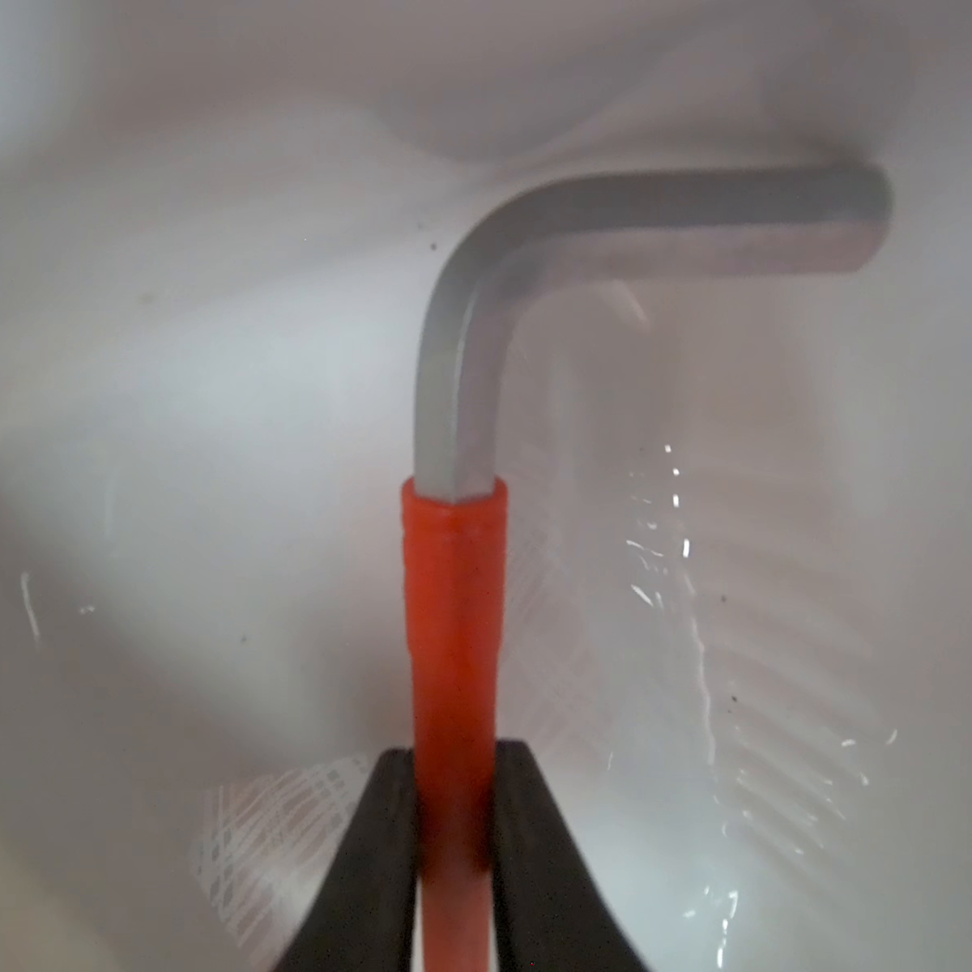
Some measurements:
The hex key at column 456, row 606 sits 4.2 centimetres from the gripper's fingertips.
